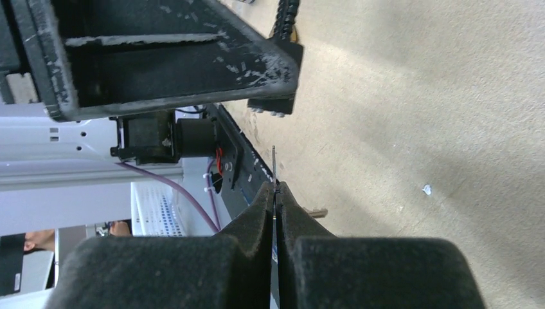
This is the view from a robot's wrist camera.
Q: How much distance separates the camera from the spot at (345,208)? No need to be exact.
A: Approximately 21 cm.
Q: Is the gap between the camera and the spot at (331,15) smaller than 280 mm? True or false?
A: true
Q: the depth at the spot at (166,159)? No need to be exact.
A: Roughly 40 cm from the viewpoint.
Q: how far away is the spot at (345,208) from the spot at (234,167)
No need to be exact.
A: It's about 21 cm.
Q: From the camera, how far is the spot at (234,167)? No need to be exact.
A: Somewhere near 39 cm.
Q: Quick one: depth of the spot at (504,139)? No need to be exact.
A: Somewhere near 12 cm.
